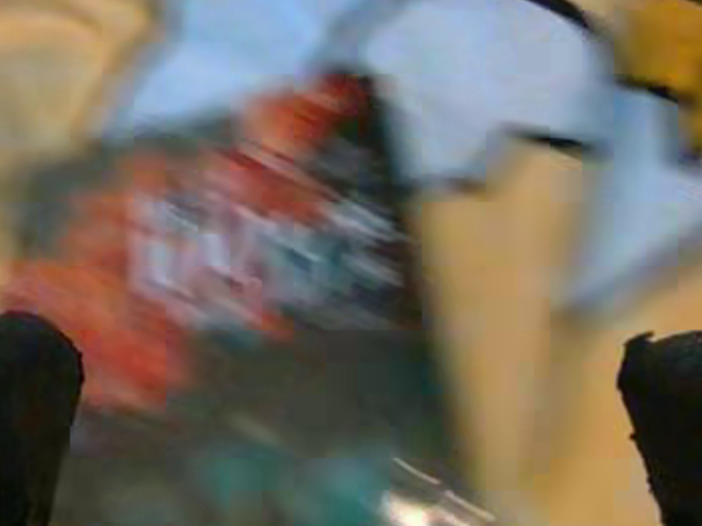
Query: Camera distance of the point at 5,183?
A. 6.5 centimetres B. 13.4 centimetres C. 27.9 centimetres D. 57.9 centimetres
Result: C.
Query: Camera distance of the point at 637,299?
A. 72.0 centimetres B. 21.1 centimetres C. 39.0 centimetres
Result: B.
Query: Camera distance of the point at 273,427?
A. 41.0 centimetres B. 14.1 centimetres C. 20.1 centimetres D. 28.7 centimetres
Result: C.
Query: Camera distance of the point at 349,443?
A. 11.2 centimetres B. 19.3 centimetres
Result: B.
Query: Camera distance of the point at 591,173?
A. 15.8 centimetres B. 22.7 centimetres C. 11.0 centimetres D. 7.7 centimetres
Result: B.
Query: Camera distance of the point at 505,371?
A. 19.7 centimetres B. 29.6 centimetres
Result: A.
